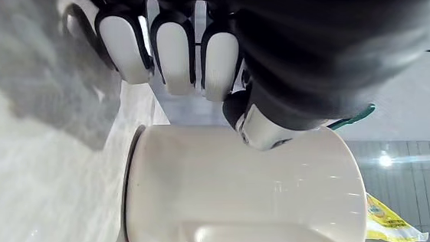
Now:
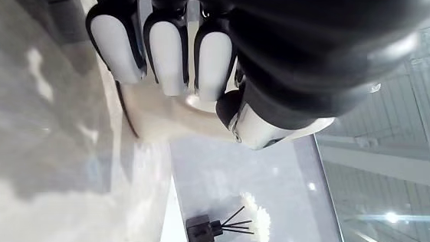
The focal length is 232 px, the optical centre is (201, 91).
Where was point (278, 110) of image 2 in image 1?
on the gripper
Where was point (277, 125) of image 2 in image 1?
on the gripper
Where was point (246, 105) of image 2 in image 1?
on the gripper
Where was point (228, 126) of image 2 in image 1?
on the gripper
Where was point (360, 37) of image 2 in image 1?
on the gripper
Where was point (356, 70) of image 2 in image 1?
on the gripper
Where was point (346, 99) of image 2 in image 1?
on the gripper
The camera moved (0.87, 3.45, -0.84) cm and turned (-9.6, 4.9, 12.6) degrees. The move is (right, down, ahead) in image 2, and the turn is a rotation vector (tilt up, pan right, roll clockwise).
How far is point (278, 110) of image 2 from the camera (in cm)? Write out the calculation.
In image 1: it moves with the camera, so can't triangulate
Depth by eye ≈ 8.2 cm
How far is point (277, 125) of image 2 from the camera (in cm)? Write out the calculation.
In image 1: it moves with the camera, so can't triangulate
Depth by eye ≈ 9.4 cm
